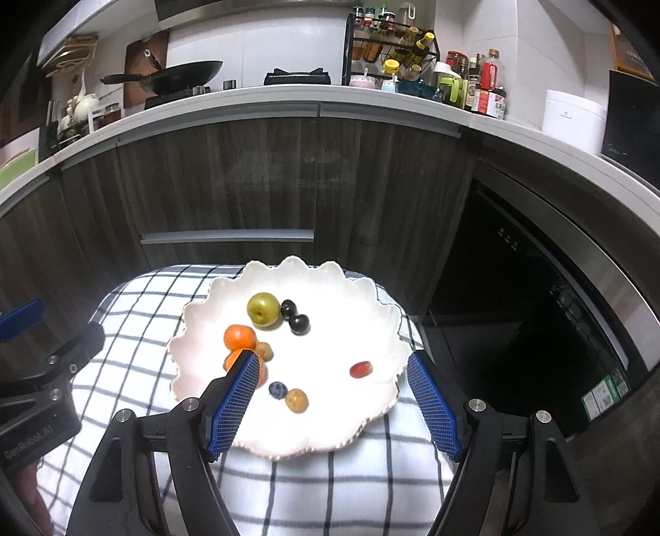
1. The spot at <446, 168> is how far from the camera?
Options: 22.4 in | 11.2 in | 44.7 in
22.4 in
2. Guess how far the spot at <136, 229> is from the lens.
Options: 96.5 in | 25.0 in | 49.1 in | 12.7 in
25.0 in
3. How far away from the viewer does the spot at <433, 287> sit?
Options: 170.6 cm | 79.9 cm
79.9 cm
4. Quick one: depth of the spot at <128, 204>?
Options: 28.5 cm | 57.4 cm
57.4 cm
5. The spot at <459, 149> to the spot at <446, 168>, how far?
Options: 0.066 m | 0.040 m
0.066 m
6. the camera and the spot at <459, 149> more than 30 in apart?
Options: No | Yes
No
